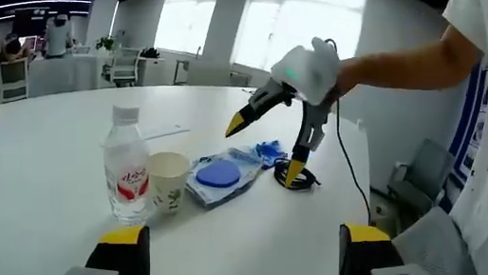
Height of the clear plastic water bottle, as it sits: 6.6 in
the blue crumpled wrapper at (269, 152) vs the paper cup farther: the blue crumpled wrapper
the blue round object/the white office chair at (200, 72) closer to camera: the blue round object
